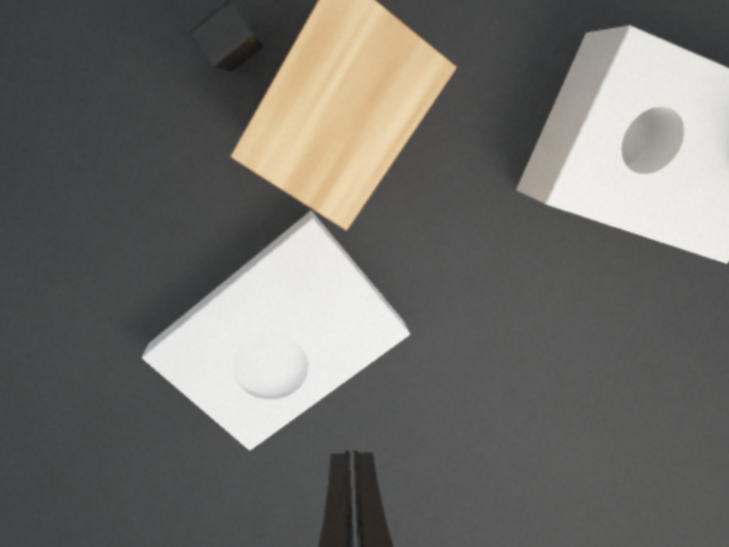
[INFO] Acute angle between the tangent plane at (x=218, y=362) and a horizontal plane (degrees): 0°
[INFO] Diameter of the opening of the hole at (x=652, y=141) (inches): 1 inch
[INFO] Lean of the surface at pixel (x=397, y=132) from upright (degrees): 90°
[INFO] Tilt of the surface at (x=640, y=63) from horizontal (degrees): 0°
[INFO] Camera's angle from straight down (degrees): 22°
